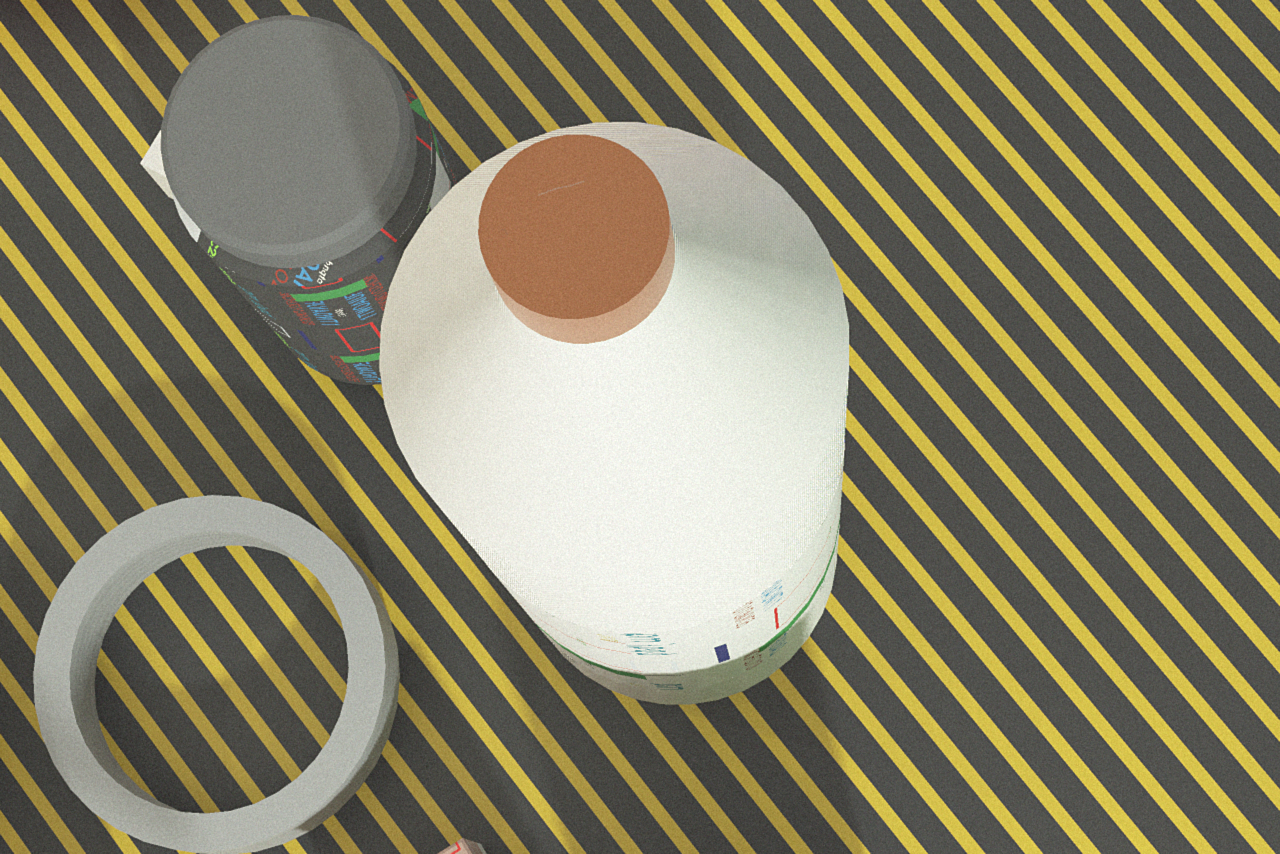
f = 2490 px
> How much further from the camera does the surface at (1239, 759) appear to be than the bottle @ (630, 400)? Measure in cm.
25.1 cm
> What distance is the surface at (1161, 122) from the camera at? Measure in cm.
70.7 cm
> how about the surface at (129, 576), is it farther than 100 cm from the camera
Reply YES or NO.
NO
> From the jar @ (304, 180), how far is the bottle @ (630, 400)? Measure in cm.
18.9 cm
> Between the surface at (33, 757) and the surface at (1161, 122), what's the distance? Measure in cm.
36.3 cm
